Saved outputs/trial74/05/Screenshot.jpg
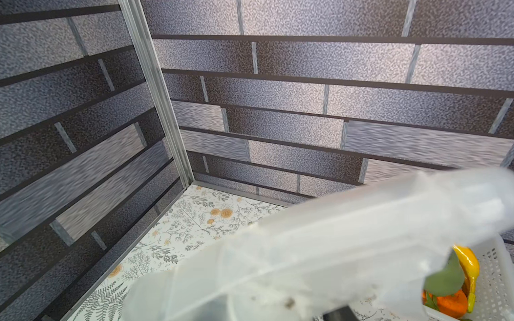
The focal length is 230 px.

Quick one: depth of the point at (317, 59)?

52.8 cm

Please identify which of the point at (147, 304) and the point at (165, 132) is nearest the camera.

the point at (147, 304)

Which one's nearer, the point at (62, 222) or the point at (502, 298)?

the point at (502, 298)

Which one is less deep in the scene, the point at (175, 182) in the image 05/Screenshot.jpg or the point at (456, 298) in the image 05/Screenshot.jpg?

the point at (456, 298) in the image 05/Screenshot.jpg

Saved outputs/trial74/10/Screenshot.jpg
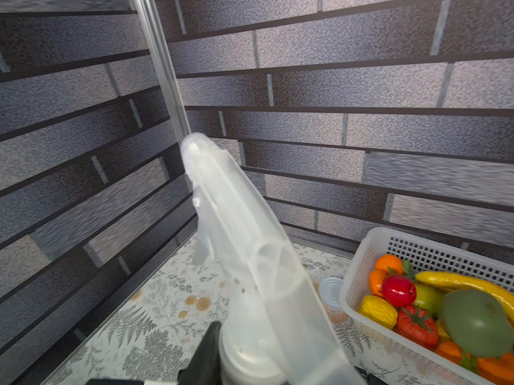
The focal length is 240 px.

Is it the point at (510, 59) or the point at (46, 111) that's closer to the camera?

the point at (510, 59)

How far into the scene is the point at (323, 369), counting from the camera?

6.6 cm

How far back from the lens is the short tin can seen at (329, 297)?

51.7 cm

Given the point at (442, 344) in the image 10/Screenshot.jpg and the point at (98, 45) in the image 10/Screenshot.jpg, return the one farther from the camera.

the point at (98, 45) in the image 10/Screenshot.jpg

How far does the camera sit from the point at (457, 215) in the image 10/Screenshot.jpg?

52.6 cm

